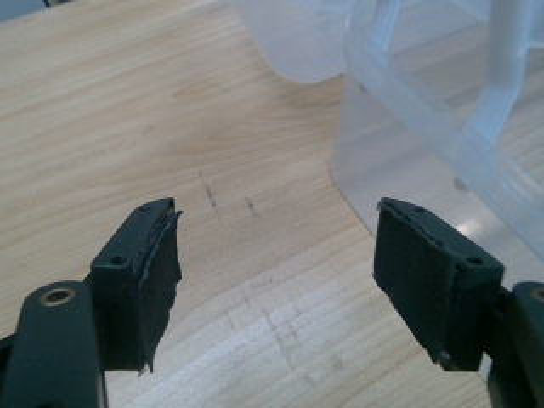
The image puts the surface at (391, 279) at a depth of 9.9 centimeters.
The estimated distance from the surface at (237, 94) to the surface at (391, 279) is 21.9 centimeters.
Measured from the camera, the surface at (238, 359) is 18.4 centimeters away.
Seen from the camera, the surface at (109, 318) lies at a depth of 6.9 centimeters.
